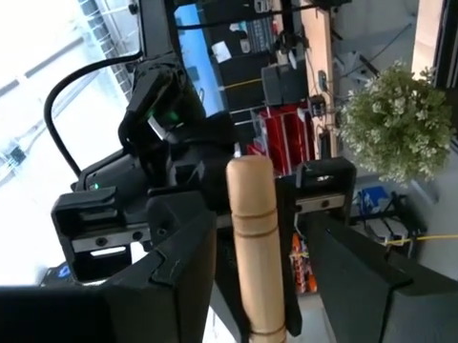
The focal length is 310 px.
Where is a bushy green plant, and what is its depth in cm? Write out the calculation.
Position in the image: (397, 130)
Endpoints: (372, 79), (430, 179)
Apparent size = sqrt((430 - 372)^2 + (179 - 79)^2) = 116 px
Real size: about 17.2 cm
Depth = focal length * real size / apparent size = 310 * 17.2 / 116 = 46.0 cm
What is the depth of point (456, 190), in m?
2.125
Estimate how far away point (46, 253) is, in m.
2.754
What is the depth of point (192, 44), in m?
4.842
